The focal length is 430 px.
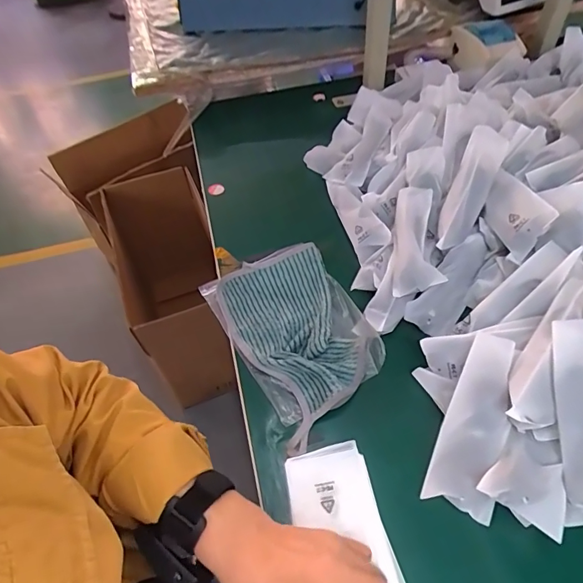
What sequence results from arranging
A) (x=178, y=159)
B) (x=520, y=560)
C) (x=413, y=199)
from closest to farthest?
(x=520, y=560)
(x=413, y=199)
(x=178, y=159)

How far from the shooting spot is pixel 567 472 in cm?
34.5

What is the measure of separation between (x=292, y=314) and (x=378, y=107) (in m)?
0.359

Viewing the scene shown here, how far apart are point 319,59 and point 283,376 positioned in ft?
1.952

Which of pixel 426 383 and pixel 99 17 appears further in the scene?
pixel 99 17

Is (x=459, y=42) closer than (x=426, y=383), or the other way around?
(x=426, y=383)

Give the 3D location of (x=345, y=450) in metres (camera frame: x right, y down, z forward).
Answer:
(0.050, 0.147, 0.394)

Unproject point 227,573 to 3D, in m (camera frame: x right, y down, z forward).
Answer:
(-0.046, 0.201, 0.302)

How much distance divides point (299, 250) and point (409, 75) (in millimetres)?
435

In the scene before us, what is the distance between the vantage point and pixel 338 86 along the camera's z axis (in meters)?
0.802

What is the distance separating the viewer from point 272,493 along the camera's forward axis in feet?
1.264

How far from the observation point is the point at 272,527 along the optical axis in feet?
1.069

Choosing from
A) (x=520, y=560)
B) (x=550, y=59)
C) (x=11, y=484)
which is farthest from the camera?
(x=550, y=59)

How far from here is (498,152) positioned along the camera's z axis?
522 millimetres

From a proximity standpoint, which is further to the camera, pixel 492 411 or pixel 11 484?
pixel 492 411

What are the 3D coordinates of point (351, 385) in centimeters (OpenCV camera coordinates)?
(6.1, 9.6, 43.6)

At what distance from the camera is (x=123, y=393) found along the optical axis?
36.6cm

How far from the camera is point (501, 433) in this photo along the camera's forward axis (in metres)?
0.372

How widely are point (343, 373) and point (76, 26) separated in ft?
7.695

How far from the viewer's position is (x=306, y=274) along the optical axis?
0.521 m

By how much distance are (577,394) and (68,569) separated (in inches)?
15.03

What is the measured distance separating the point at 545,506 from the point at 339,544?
0.165 m

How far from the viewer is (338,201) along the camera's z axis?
598mm
